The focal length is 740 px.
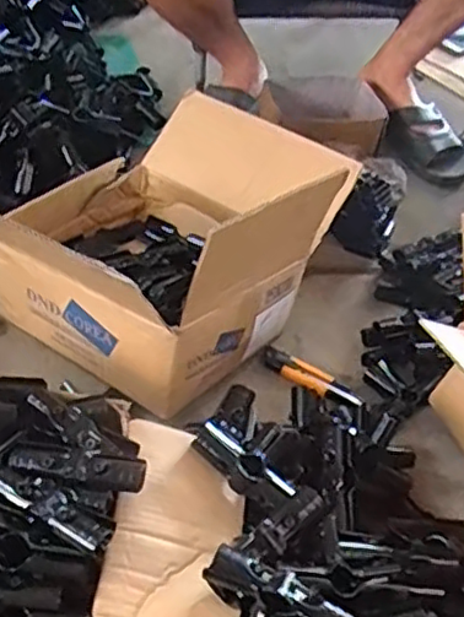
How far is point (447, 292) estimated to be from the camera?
117.4 cm

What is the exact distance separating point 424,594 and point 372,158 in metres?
0.875

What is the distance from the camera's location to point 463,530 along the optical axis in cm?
86.1

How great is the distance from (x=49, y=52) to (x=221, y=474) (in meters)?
0.898

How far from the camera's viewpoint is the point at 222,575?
2.100 ft

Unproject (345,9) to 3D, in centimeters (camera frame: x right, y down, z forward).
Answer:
(19.5, -51.8, 138.1)

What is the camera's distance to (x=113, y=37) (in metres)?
1.556

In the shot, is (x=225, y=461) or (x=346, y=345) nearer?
(x=225, y=461)

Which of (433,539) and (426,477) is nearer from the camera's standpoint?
(433,539)

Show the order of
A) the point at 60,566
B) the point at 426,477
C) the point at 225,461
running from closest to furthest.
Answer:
1. the point at 60,566
2. the point at 225,461
3. the point at 426,477

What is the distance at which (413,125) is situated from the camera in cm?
144.4

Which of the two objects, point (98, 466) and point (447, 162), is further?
point (447, 162)

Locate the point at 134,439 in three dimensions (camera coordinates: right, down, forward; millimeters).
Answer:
(-103, 138, 768)

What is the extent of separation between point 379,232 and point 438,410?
36.0 cm

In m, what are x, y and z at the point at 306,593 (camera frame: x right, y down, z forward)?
(0.065, 0.248, 0.632)

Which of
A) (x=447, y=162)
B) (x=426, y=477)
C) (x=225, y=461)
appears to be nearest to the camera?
(x=225, y=461)

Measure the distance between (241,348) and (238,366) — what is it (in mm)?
38

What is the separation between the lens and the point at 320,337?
1.105 meters

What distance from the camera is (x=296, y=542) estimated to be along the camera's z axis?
27.58 inches

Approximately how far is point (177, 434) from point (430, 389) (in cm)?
39.0

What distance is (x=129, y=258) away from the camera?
104.6cm

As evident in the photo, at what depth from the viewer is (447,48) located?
1751 millimetres

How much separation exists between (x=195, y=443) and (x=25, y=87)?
72.5 cm
